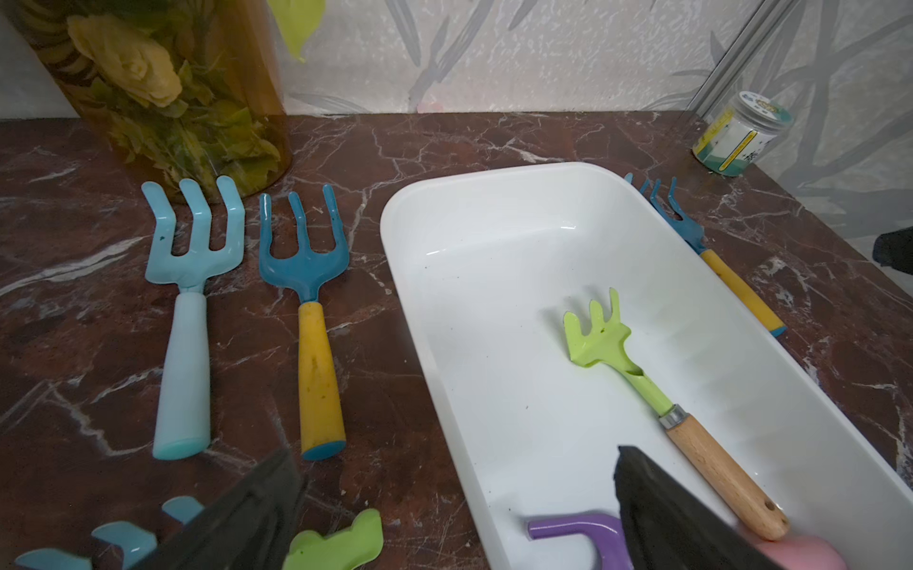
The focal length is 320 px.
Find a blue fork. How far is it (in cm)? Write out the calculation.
Location: (302, 271)
Edge pixels: (294, 192), (331, 456)
Size in the image = sqrt((331 - 294)^2 + (456 - 192)^2) = 267 px
Actual size ≈ 21.1 cm
Depth = focal length * actual size / size in the image = 320 * 21.1 / 267 = 25.3 cm
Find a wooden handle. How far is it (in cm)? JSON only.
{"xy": [727, 478], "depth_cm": 22.2}
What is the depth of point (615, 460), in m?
0.233
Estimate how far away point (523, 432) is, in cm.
23.3
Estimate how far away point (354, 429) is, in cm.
21.6
